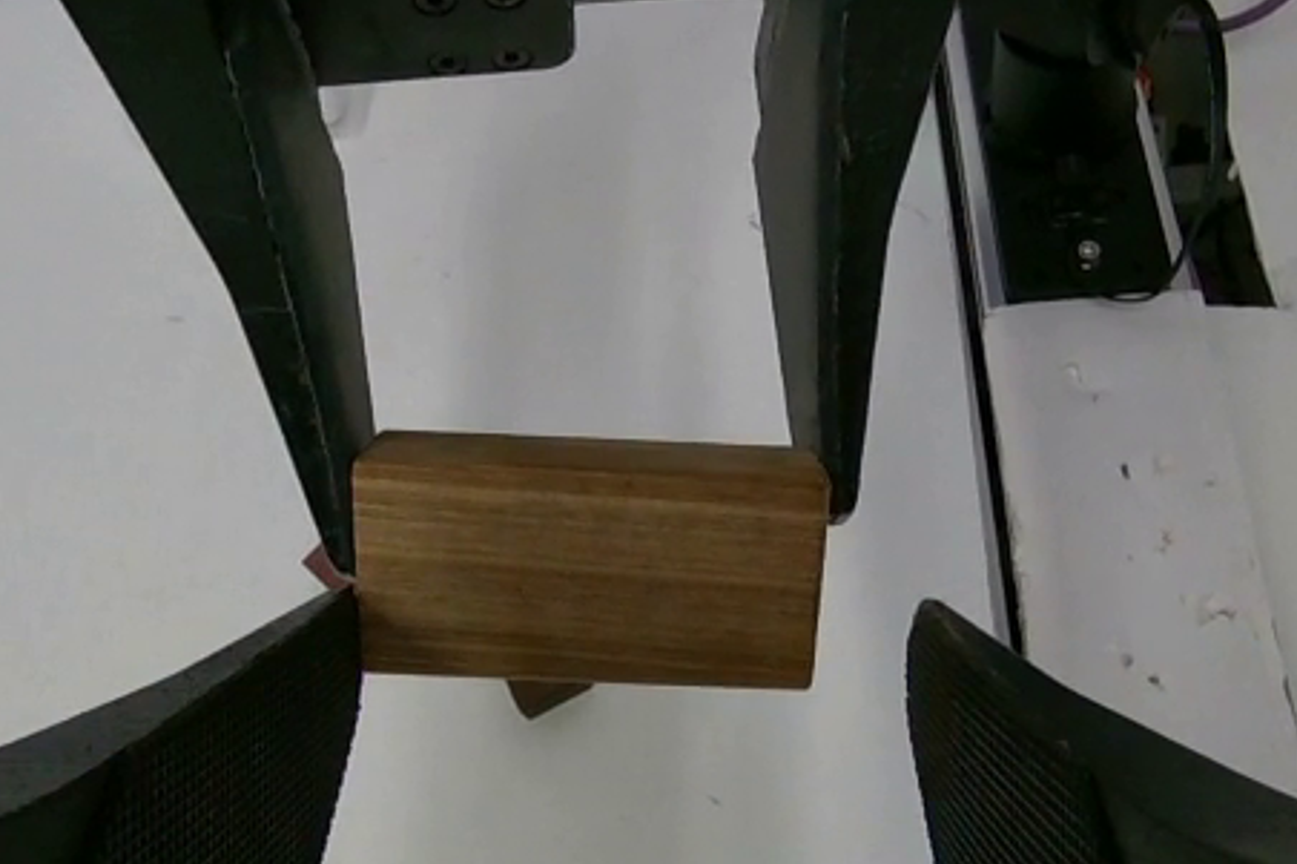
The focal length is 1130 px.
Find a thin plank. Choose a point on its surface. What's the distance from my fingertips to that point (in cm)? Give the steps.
Where the fingertips would meet: pixel (628, 620), depth: about 14.9 cm
Thin plank: pixel (520, 558), depth: about 14.5 cm
Forward = object depth - fingertip depth = 14.5 - 14.9 = -0.4 cm
Right of the fingertips: about -1.4 cm
Down from the fingertips: about -0.8 cm
Total distance = sqrt(forward^2 + right^2 + down^2) = sqrt((-0.4)^2 + (-1.4)^2 + (-0.8)^2) = 1.7 cm
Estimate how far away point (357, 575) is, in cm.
14.6
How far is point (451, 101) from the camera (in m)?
0.624
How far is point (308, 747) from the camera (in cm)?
13.0
